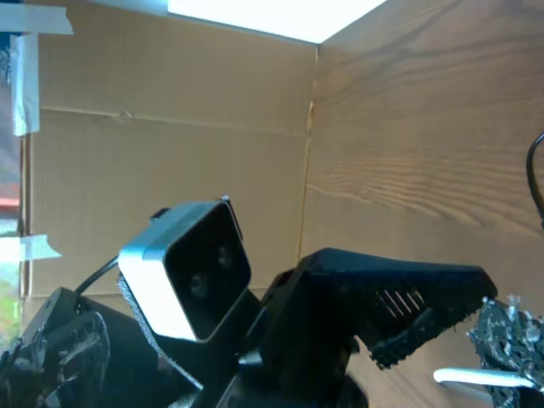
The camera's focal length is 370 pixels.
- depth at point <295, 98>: 876 millimetres
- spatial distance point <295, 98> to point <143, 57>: 345 millimetres
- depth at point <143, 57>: 762 millimetres
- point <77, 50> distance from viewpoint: 726 millimetres
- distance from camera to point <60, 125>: 734 millimetres
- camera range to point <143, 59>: 762 millimetres
